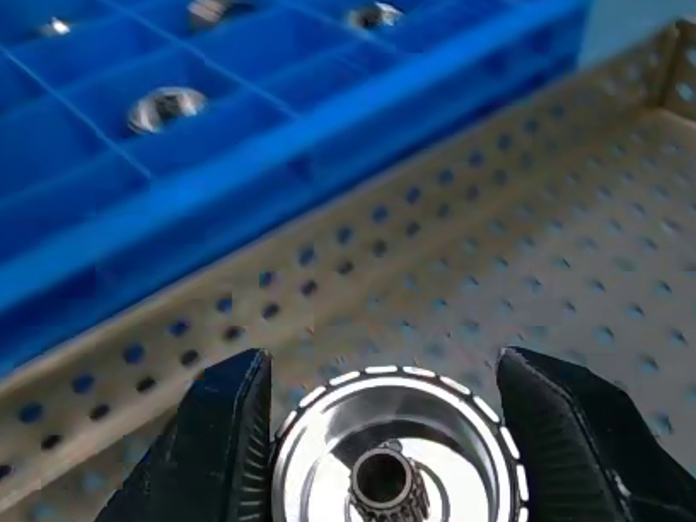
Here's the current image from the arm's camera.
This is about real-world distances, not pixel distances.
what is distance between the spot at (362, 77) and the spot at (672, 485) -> 0.228 m
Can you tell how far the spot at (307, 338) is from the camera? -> 0.205 m
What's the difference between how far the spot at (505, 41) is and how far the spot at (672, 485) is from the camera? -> 0.172 m
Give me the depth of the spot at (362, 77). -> 0.272 m
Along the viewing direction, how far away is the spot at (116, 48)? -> 0.310 m
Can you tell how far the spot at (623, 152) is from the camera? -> 0.265 m
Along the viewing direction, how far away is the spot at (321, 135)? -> 0.200 m
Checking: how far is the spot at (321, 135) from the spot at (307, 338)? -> 0.061 m
